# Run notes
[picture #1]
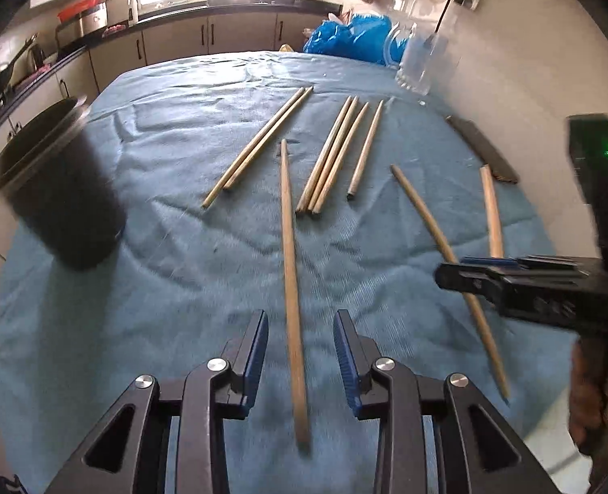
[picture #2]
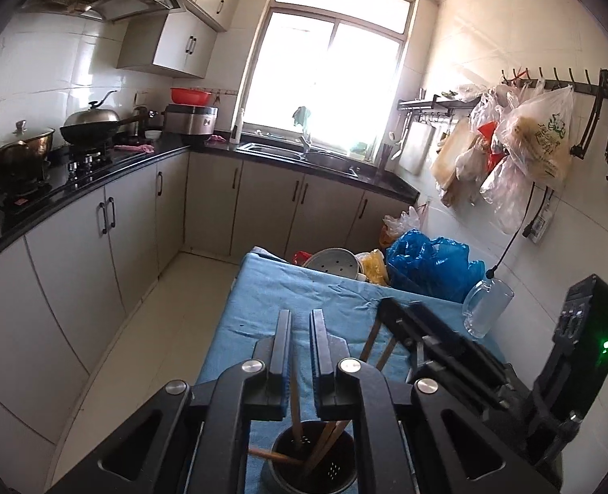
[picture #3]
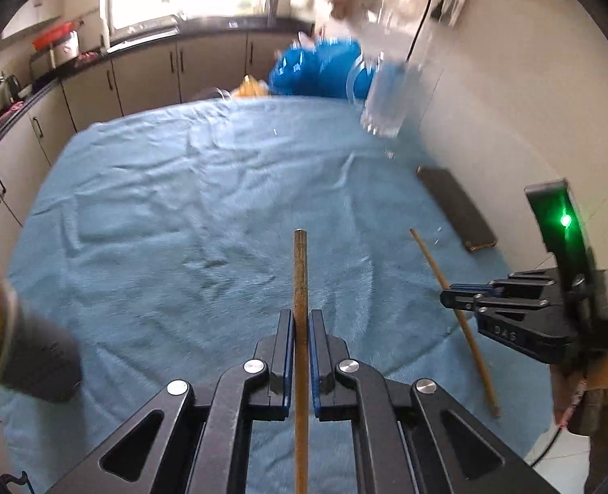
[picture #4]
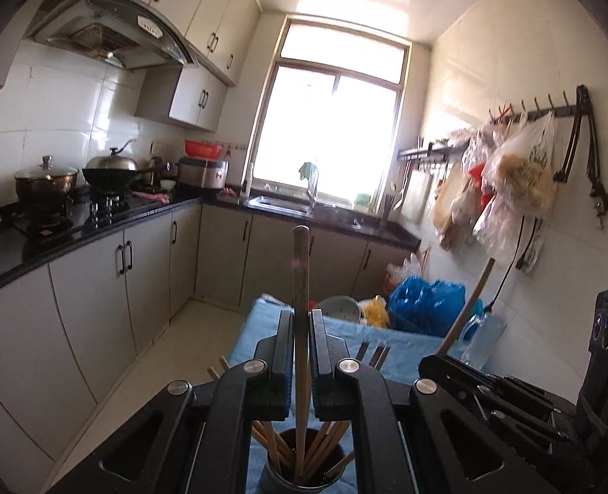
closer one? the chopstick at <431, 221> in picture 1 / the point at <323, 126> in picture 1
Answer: The chopstick at <431, 221> in picture 1
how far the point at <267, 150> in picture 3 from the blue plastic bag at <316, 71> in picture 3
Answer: Approximately 429 millimetres
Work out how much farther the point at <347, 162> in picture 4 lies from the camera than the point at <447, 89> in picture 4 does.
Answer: Approximately 684 millimetres
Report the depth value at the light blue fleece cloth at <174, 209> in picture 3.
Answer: Approximately 240 millimetres
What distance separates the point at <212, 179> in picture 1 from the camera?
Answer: Approximately 188 millimetres
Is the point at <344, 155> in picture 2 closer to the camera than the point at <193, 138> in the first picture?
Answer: No
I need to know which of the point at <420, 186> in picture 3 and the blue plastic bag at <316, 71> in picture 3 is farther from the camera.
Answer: The blue plastic bag at <316, 71> in picture 3
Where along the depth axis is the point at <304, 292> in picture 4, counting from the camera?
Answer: Approximately 112 millimetres
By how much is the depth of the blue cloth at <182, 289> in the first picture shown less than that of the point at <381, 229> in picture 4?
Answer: 1551 millimetres
